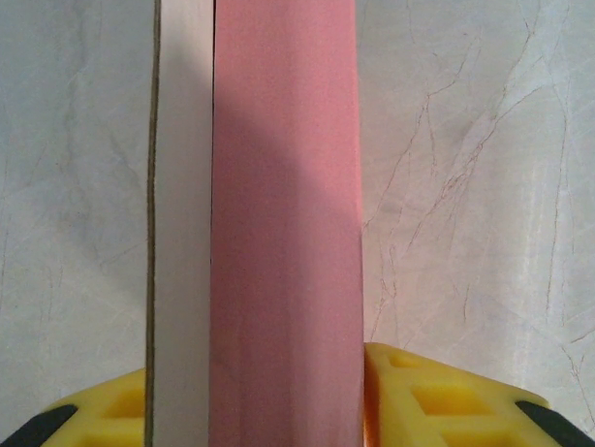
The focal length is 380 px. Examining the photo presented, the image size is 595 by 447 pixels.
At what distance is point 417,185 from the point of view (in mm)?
198

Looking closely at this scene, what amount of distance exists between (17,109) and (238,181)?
237mm

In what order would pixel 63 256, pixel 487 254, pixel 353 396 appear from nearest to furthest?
pixel 353 396 → pixel 487 254 → pixel 63 256

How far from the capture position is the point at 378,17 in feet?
0.694

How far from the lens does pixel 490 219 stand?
19.2 cm

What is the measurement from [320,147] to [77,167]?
0.204 meters

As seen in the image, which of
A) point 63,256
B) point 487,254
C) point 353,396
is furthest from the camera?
point 63,256

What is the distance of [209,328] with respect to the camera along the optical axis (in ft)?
0.204

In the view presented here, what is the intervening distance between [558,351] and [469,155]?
0.340 ft

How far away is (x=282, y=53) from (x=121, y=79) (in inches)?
7.67

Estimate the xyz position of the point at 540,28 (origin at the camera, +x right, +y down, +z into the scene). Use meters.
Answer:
(0.129, -0.104, 0.202)

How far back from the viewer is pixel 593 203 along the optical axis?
0.189m

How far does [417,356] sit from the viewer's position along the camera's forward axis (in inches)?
3.23

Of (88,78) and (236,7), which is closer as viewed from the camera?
(236,7)

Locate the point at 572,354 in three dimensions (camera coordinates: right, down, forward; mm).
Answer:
(130, 62, 181)

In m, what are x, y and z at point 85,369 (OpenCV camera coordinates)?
(-0.115, 0.079, 0.203)

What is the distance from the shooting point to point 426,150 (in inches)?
7.86

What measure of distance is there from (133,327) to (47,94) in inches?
5.91

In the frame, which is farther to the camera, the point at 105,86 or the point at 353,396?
the point at 105,86

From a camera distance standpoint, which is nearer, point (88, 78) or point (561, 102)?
point (561, 102)

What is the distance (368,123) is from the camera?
0.204 meters

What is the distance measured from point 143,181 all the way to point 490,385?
0.640ft

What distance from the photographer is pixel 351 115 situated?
0.214ft
